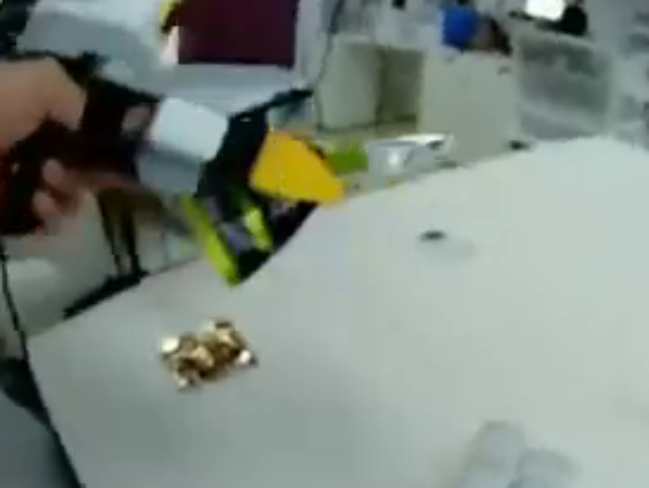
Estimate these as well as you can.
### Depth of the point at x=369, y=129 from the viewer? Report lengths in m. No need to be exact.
3.6

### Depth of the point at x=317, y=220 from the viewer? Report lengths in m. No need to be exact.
0.6

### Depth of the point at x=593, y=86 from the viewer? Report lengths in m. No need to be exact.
1.7

